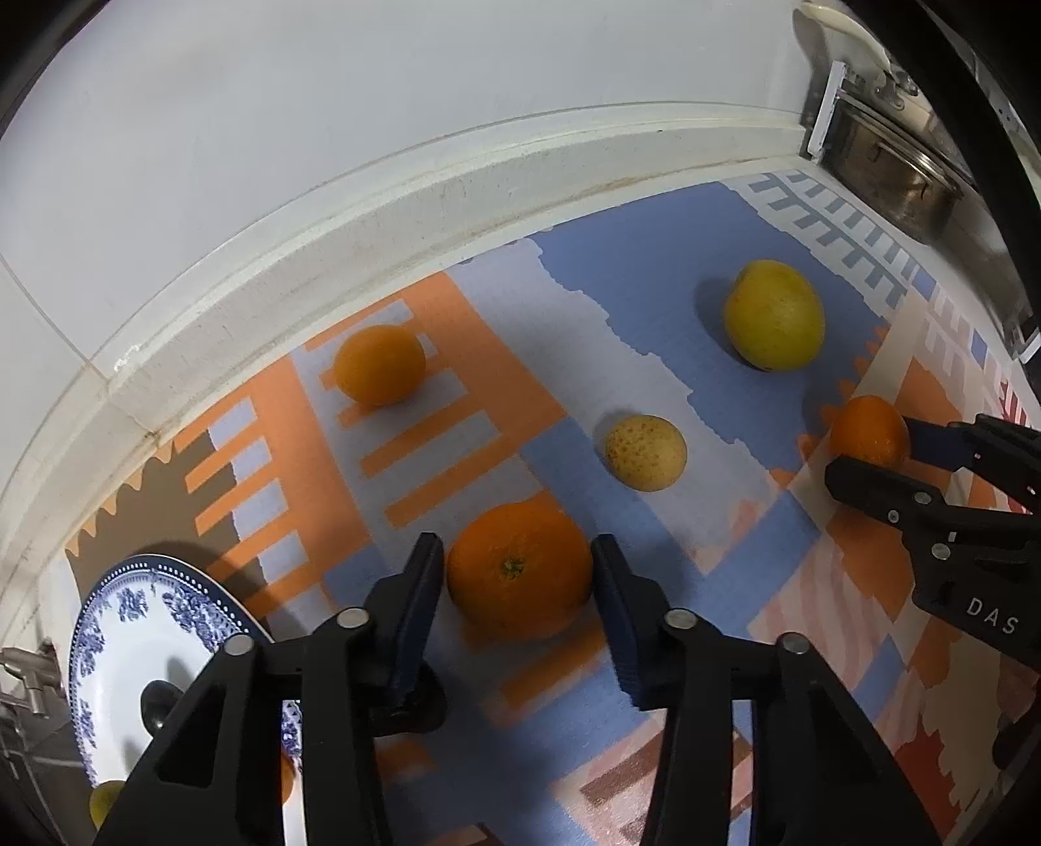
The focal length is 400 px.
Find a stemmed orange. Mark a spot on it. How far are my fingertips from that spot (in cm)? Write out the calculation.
Where the fingertips would meet: at (514, 545), depth: about 13.1 cm
Stemmed orange: at (520, 578), depth: about 9.4 cm
Ahead = object depth - fingertip depth = 9.4 - 13.1 = -3.7 cm
Right of the fingertips: about 0.2 cm
Down from the fingertips: about -0.1 cm
Straight-line distance = sqrt(ahead^2 + right^2 + down^2) = sqrt((-3.7)^2 + 0.2^2 + (-0.1)^2) = 3.7 cm
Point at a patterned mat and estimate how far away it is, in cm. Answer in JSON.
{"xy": [585, 364], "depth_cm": 16.2}
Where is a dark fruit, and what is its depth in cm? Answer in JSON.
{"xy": [418, 707], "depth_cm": 9.1}
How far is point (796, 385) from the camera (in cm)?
15.4
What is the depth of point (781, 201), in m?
0.237
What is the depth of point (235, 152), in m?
0.105
